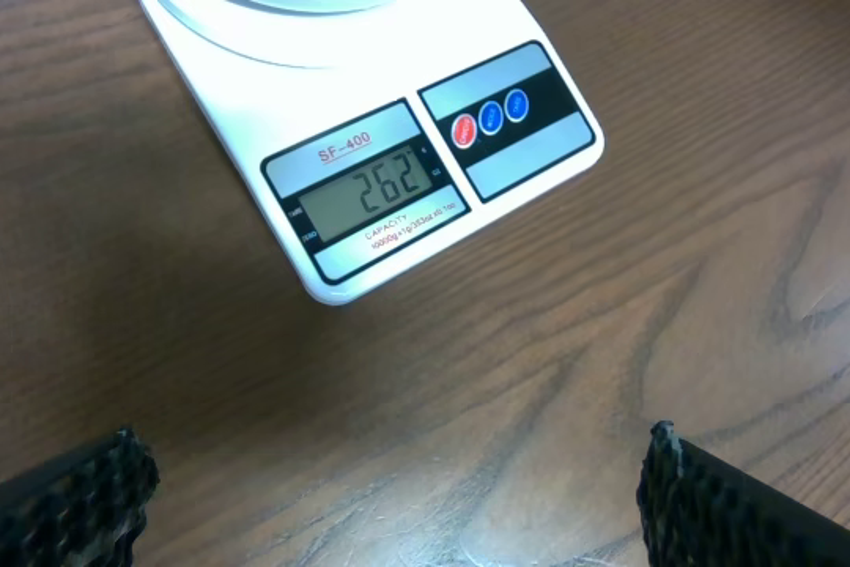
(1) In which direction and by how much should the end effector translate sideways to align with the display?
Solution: left 0.003 metres
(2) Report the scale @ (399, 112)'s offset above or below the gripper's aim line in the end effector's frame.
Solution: up 0.043 metres
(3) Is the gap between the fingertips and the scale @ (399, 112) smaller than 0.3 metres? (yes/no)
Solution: yes
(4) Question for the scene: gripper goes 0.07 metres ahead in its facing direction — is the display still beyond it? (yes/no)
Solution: yes
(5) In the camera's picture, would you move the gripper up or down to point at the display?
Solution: up
